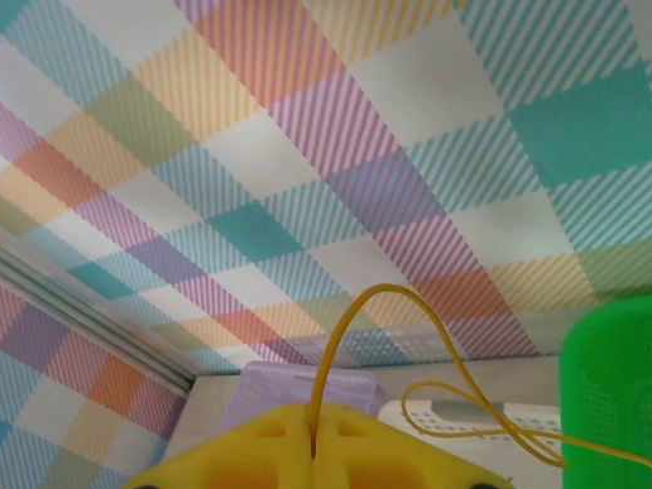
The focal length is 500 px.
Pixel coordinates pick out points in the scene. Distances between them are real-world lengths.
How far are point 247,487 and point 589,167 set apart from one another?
40.4cm

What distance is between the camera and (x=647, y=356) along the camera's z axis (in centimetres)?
50.0

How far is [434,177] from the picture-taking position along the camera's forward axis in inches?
17.44

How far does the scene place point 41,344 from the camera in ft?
2.67

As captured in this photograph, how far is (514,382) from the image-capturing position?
0.62m

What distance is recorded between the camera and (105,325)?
889mm

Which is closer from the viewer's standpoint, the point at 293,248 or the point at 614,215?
the point at 614,215

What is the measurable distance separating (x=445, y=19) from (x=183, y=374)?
86.9cm

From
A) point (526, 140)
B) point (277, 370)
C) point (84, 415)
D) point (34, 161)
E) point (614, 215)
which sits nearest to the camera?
point (526, 140)

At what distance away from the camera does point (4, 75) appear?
0.47 meters

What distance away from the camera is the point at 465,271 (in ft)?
1.76

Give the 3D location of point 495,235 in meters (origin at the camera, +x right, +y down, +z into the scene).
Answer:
(0.163, -0.009, 0.483)

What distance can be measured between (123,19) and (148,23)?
0.072ft

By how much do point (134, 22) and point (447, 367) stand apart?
55.4 centimetres

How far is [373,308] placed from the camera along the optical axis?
2.091 feet

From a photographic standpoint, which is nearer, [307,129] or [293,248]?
[307,129]

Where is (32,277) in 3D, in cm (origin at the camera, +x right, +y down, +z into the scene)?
(-48.9, 5.5, 80.2)

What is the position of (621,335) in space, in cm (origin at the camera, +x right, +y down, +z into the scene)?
(28.5, 8.8, 48.8)

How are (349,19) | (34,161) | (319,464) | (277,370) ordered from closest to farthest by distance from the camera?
(319,464) < (349,19) < (34,161) < (277,370)

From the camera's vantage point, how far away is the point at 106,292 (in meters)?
0.81

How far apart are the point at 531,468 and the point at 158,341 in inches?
26.09

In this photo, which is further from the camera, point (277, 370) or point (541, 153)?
point (277, 370)

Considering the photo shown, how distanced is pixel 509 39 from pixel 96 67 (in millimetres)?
344
